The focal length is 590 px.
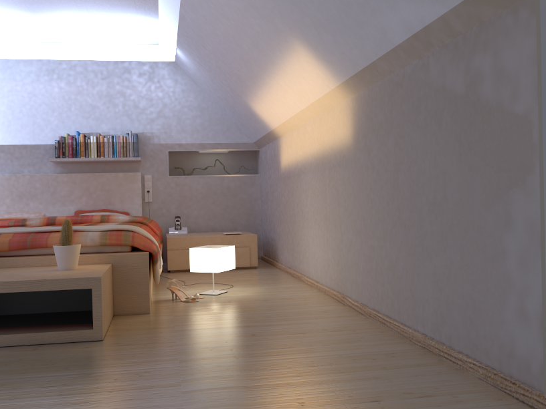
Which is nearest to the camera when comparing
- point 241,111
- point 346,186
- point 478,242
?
point 478,242

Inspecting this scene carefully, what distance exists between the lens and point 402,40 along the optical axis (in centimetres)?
254

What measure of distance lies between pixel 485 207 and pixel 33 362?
1880 mm

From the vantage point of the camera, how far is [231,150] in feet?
21.7

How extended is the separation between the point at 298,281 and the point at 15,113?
361 cm

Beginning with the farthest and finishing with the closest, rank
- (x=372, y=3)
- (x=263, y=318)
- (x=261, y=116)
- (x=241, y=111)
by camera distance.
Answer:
(x=241, y=111) > (x=261, y=116) > (x=263, y=318) > (x=372, y=3)

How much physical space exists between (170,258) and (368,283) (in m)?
2.73

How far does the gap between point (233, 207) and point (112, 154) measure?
142 cm

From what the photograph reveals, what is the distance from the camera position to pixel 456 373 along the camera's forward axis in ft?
7.06

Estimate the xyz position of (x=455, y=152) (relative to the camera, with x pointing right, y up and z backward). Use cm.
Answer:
(69, 20, -226)

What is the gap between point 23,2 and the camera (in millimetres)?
5000

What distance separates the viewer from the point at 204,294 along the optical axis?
4.15m

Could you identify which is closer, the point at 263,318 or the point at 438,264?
the point at 438,264

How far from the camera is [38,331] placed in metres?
2.79

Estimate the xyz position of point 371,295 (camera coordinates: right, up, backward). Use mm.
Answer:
(532, -493, -3204)

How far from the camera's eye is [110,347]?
8.74 ft

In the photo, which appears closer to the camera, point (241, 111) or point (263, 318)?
point (263, 318)

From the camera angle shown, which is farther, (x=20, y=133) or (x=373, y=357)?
(x=20, y=133)

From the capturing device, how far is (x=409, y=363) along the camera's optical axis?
2.29 meters

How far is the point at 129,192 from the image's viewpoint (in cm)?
630

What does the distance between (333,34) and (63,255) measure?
1.81 meters

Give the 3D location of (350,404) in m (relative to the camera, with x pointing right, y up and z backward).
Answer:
(0.24, -0.63, -1.85)

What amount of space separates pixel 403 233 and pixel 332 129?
1264mm
